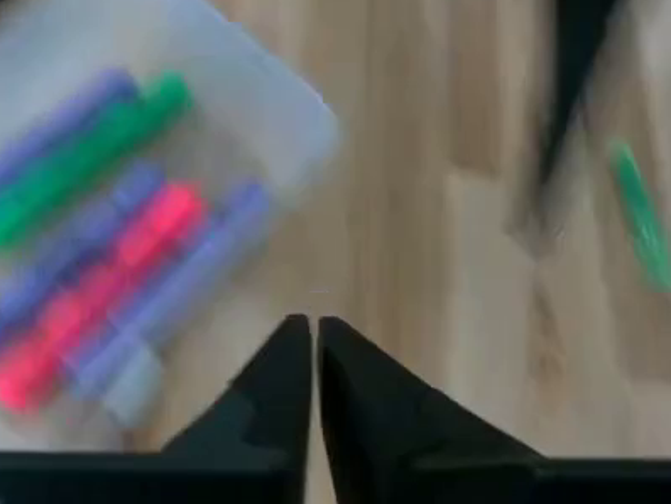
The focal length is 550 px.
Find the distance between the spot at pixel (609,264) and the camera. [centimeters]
approximately 30.0 cm
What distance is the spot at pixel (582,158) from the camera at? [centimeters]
approximately 31.6 cm
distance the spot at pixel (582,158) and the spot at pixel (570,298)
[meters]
approximately 0.082 m
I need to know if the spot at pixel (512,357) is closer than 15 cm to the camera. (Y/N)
N
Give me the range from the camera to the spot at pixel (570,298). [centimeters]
approximately 28.7 cm
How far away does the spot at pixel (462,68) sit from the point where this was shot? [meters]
approximately 0.314 m
